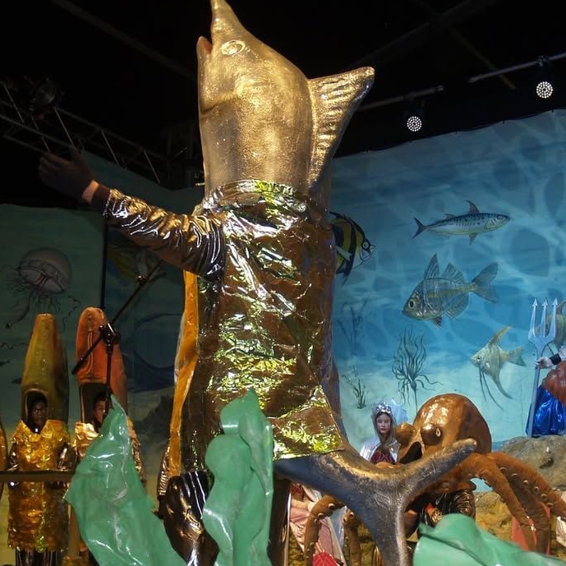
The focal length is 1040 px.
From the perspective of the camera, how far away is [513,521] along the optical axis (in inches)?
283

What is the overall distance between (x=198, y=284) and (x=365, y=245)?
25.4 ft

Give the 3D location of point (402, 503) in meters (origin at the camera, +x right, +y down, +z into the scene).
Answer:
(0.21, 0.38, 1.78)

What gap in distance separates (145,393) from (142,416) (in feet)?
0.77

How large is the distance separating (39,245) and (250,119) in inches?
318

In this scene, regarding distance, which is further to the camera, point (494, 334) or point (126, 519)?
point (494, 334)

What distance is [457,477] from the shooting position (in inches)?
175

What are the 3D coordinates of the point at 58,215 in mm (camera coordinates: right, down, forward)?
(-2157, -647, 10081)

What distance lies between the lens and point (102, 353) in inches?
239

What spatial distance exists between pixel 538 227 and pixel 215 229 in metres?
7.33

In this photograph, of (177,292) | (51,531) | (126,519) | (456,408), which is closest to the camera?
(126,519)

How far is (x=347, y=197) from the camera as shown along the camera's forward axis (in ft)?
32.8

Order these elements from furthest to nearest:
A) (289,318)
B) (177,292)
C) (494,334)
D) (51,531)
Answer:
1. (177,292)
2. (494,334)
3. (51,531)
4. (289,318)

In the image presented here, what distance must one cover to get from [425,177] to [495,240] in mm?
904

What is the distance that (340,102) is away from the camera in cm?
236

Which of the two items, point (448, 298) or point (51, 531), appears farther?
point (448, 298)

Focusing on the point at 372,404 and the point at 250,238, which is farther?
the point at 372,404

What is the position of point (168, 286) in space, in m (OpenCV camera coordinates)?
(-1.17, 0.03, 10.71)

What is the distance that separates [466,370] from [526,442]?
0.83 meters

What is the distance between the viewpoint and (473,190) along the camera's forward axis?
935cm

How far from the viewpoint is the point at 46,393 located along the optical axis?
666cm

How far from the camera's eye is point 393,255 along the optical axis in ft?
31.8

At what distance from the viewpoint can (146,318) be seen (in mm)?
10573
